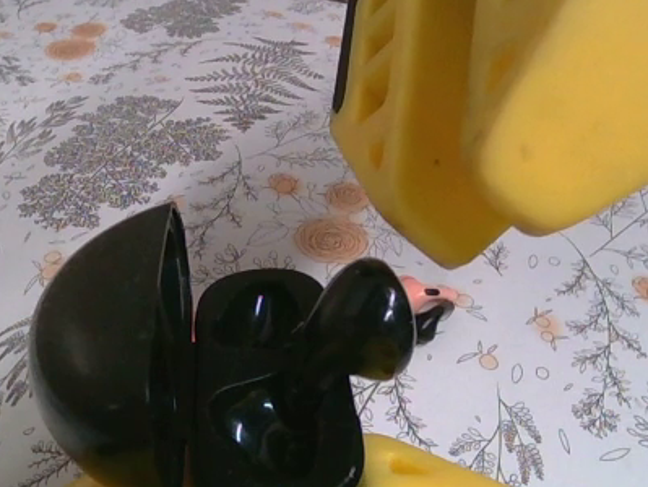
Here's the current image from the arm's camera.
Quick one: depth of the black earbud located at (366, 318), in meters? 0.07 meters
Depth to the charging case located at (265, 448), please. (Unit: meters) 0.07 meters
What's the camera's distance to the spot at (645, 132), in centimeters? 7 centimeters
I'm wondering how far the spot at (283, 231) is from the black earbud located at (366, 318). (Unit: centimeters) 27 centimeters
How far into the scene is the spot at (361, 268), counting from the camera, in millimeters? 77 millimeters
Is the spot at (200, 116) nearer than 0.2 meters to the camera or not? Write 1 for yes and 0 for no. 0
